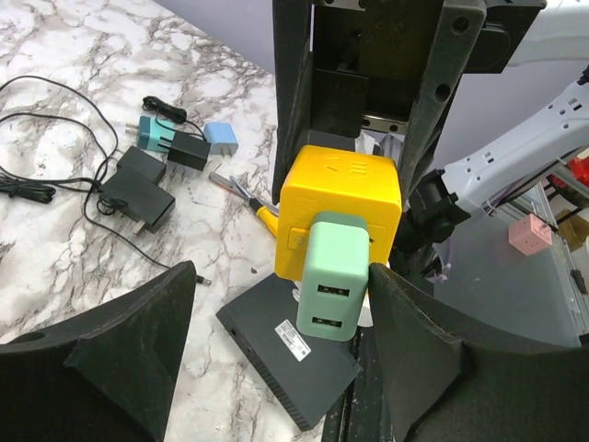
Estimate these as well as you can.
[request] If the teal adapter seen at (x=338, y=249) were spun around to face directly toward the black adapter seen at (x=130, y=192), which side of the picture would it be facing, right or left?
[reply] left
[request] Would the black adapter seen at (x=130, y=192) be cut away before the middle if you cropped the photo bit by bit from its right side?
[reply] no
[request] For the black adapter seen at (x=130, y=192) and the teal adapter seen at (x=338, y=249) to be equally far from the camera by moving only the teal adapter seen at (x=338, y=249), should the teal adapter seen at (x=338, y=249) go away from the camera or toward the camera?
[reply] away from the camera
